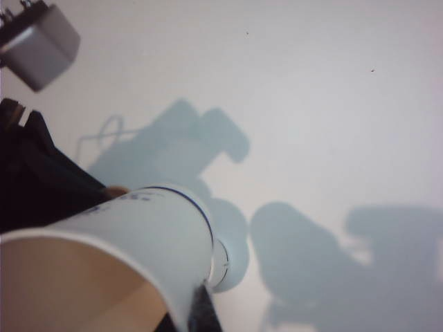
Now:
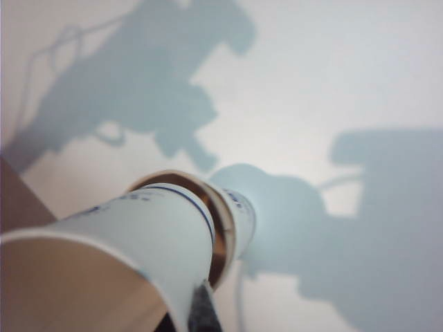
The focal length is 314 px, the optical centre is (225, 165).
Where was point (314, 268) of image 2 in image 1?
[271, 290]
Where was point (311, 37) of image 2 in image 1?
[264, 126]
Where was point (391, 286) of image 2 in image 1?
[326, 300]
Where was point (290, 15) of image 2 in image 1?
[250, 111]
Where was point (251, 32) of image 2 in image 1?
[224, 121]
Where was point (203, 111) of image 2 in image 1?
[190, 175]
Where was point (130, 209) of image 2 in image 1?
on the gripper
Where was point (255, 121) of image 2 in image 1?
[227, 182]
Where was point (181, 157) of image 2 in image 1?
hidden
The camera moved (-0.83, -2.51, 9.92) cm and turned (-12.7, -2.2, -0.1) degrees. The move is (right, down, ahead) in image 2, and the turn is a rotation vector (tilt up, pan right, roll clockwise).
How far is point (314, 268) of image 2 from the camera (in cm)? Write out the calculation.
In image 1: (271, 290)
Lens distortion: small
With the camera's turn undone = (271, 290) rotated by (12.7, 2.2, 0.1) degrees = (280, 215)
Parallax in y = 215 − 268 = -53 px
Pixels from centre = 215 − 165 = 50 px
Depth = (focal length × move down − pixels from centre × move ahead) / parallax = (314 × (-2.51) − 50 × 9.92) / (-53) = (-788.14 − 496) / (-53) = -1284.14 / (-53) = 24.2 cm
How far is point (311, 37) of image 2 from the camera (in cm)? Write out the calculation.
In image 1: (264, 126)
Lens distortion: small
With the camera's turn undone = (264, 126) rotated by (12.7, 2.2, 0.1) degrees = (279, 52)
Parallax in x = 279 − 311 = -32 px
Pixels from centre = 279 − 225 = 54 px
Depth = (focal length × move right − pixels from centre × move ahead) / parallax = (314 × (-0.83) − 54 × 9.92) / (-32) = (-260.62 − 535.68) / (-32) = -796.3 / (-32) = 24.9 cm
